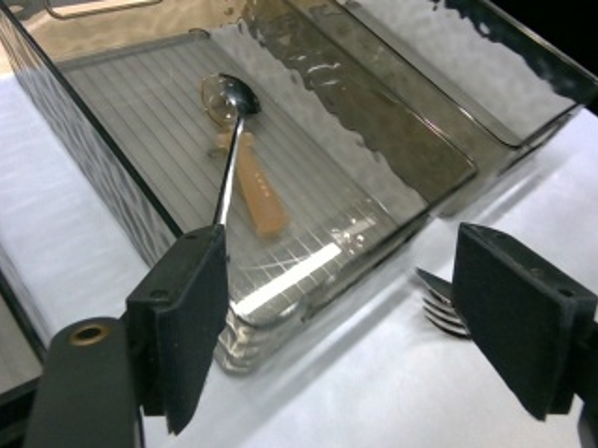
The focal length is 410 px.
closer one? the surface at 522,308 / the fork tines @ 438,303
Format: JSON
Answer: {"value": "surface at 522,308"}
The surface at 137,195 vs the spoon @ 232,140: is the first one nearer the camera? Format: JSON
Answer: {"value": true}
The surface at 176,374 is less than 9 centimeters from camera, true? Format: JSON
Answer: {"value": true}
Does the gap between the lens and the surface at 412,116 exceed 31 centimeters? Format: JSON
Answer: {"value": false}
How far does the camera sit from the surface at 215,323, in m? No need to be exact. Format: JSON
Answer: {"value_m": 0.09}
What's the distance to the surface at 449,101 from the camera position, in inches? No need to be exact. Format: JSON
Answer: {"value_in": 10}
